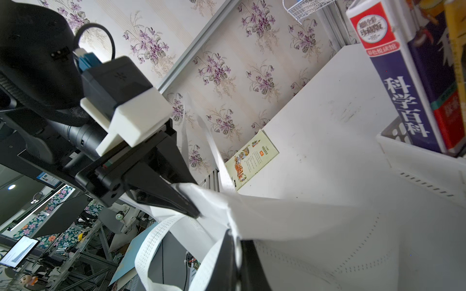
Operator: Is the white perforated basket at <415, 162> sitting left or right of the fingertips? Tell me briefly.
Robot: Right, I think.
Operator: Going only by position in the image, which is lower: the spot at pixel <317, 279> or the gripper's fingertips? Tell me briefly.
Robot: In the image, the spot at pixel <317, 279> appears lower than the gripper's fingertips.
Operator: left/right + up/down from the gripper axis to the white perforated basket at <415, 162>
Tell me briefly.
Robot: It's 0.231 meters right and 0.025 meters down.
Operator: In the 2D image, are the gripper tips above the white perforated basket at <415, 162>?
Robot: No.
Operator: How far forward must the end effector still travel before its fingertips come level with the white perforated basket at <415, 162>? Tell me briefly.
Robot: 0.118 meters from the fingertips.
